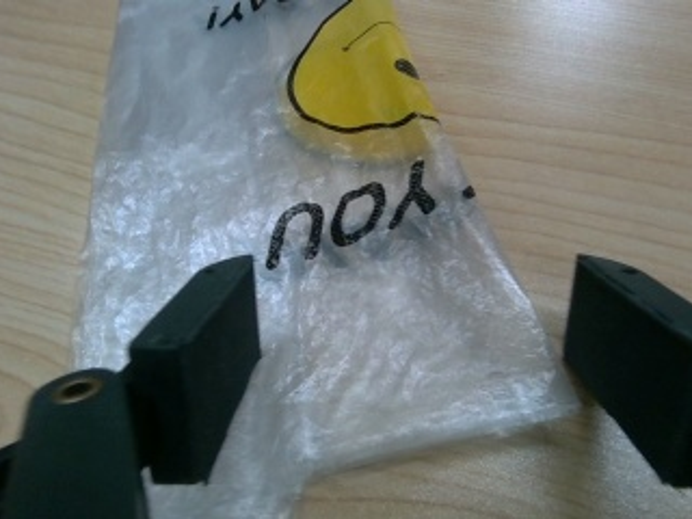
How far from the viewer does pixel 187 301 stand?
0.076 meters

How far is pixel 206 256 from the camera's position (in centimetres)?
12.0

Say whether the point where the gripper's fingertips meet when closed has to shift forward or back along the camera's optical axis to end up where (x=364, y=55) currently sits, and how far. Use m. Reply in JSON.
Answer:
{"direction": "forward", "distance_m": 0.029}

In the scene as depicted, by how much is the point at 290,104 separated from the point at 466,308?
3.20 inches

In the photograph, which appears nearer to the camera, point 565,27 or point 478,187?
point 478,187

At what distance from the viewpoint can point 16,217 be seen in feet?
0.447

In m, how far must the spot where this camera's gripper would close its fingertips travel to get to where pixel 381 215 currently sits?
0.021

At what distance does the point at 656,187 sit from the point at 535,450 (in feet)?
0.254

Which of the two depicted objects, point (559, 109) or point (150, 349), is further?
point (559, 109)

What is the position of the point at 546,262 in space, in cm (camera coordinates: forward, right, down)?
(11.3, 4.9, 0.1)

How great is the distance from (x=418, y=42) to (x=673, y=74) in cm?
8.1

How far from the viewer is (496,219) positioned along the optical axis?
121 millimetres

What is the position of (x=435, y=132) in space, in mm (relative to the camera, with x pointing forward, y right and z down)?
(130, 25, -35)

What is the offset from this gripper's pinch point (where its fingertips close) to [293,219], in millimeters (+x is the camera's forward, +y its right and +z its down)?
(12, -29, -17)

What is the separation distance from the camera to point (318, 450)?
0.099 m

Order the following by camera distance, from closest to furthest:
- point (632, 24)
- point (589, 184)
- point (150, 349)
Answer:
point (150, 349), point (589, 184), point (632, 24)

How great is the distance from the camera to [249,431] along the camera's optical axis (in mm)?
102

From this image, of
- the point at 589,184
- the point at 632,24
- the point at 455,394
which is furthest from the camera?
the point at 632,24

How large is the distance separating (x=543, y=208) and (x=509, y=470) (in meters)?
0.065

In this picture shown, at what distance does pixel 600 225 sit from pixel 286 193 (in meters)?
0.082

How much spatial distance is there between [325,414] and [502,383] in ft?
0.128

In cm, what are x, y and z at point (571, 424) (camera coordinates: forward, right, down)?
(9.8, 4.9, 3.6)

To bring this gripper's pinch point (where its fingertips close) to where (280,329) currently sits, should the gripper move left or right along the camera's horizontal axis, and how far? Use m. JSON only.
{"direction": "left", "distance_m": 0.030}

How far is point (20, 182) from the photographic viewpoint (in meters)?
0.143

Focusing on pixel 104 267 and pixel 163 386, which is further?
pixel 104 267

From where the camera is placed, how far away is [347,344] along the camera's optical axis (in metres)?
0.108

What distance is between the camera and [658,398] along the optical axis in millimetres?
65
